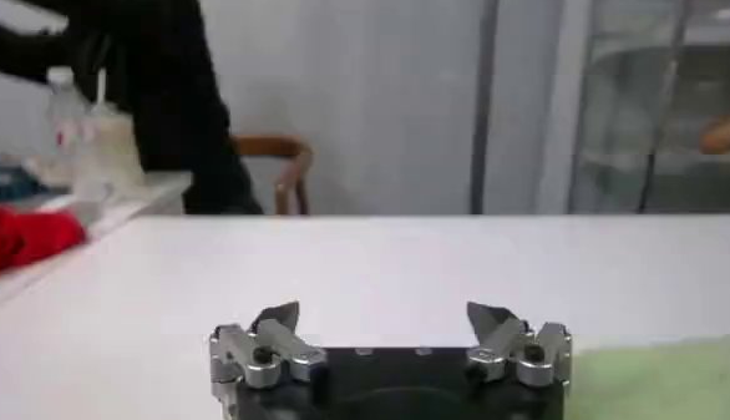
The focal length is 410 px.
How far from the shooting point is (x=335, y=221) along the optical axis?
64.0cm

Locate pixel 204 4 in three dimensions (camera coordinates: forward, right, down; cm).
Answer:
(171.3, -67.5, -86.6)

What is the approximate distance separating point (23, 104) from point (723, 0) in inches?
113.68

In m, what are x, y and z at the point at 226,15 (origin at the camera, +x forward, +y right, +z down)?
(1.726, -0.589, -0.823)

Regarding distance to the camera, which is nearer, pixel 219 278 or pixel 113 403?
pixel 113 403

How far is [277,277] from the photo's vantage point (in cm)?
47.2

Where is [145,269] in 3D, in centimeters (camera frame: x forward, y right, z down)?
(49.0, -26.5, 7.2)

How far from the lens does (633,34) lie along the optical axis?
3.959 feet

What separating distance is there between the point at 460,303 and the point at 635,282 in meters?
0.208

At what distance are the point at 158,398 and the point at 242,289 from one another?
0.517 ft

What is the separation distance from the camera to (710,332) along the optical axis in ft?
1.220

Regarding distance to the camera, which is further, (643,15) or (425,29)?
(425,29)

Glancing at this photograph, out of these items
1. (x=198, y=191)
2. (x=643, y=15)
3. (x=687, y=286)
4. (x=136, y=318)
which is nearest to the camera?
(x=136, y=318)

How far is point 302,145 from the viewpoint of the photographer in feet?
4.736

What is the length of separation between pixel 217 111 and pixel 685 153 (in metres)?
1.474

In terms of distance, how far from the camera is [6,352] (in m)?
0.349

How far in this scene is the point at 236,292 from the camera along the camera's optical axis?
0.443 m

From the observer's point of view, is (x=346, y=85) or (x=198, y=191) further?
(x=346, y=85)

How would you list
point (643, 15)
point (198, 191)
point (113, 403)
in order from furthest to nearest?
point (643, 15), point (198, 191), point (113, 403)

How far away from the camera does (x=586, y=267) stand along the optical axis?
0.491 meters

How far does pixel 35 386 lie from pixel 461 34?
70.85 inches

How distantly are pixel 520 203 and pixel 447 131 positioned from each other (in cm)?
49.4

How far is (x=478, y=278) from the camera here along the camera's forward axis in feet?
1.531
